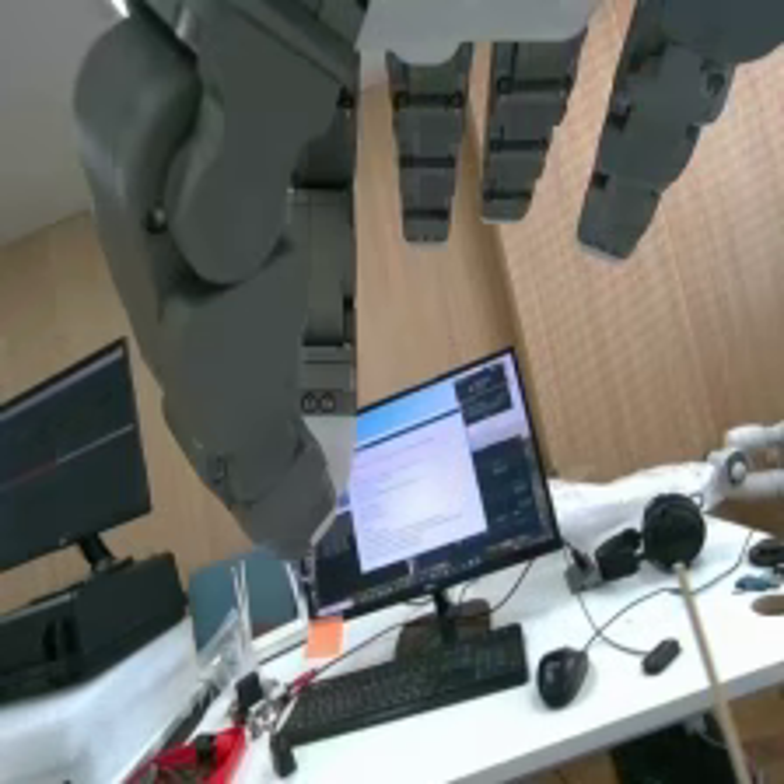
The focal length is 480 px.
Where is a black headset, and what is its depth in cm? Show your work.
Location: (673, 526)
Endpoints: (603, 544), (702, 524)
Size in pixels = sqrt((702 - 603)^2 + (544 - 524)^2) = 101 px
Physical size: about 18.5 cm
Distance from the camera = focal length * physical size / size in pixels = 480 * 18.5 / 101 = 87.9 cm
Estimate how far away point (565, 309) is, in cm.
244.4
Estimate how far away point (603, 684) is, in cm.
66.5
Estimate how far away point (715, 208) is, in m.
2.55
